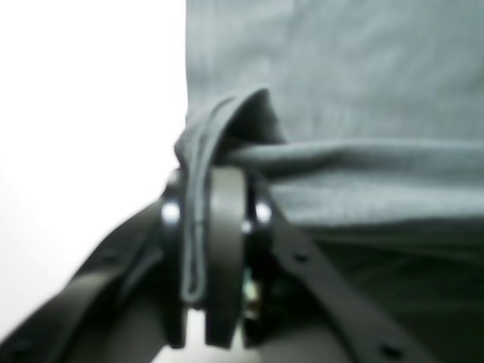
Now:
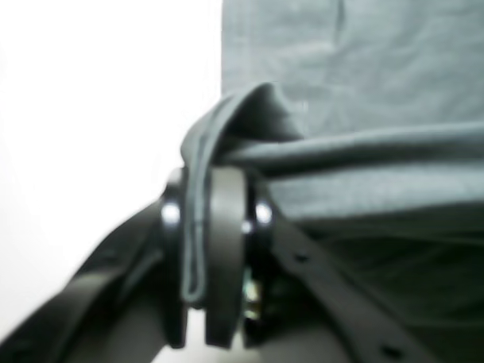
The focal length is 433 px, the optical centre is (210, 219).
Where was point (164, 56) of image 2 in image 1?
[128, 22]
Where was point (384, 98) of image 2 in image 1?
[341, 58]
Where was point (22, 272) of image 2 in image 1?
out of view
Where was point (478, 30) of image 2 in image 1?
out of view
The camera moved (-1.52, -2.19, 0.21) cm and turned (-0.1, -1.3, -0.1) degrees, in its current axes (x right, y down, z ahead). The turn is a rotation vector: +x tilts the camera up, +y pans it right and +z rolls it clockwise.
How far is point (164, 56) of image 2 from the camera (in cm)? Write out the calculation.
In image 1: (128, 22)
Lens distortion: small
Without the rotation = (128, 22) rotated by (0.1, 1.3, 0.1) degrees = (138, 22)
Disparity in y = 22 − 56 = -34 px
Pixels from centre = 22 − 219 = -197 px
Depth = (focal length × move down − pixels from centre × move ahead) ÷ disparity = (433 × (-2.19) − (-197) × 0.21) ÷ (-34) = (-948.27 − (-41.37)) ÷ (-34) = -906.9 ÷ (-34) = 26.7 cm
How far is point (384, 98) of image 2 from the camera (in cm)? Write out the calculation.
In image 1: (341, 58)
Lens distortion: small
Without the rotation = (341, 58) rotated by (0.1, 1.3, 0.1) degrees = (352, 56)
Disparity in y = 56 − 98 = -42 px
Pixels from centre = 56 − 219 = -163 px
Depth = (focal length × move down − pixels from centre × move ahead) ÷ disparity = (433 × (-2.19) − (-163) × 0.21) ÷ (-42) = (-948.27 − (-34.23)) ÷ (-42) = -914.04 ÷ (-42) = 21.8 cm
